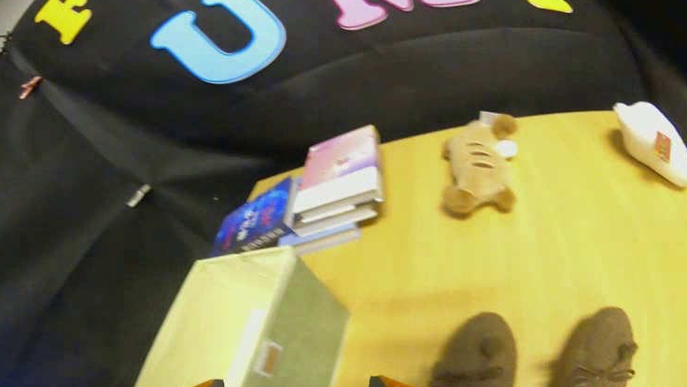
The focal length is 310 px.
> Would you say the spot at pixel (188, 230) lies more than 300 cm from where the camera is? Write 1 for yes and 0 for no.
0
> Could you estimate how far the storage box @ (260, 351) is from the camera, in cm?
23.2 cm.
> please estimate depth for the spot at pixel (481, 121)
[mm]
556 mm.
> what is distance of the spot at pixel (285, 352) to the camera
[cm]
26.5 cm.
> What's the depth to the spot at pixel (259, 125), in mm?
842 mm.
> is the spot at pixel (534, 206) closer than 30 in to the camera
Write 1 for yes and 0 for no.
1
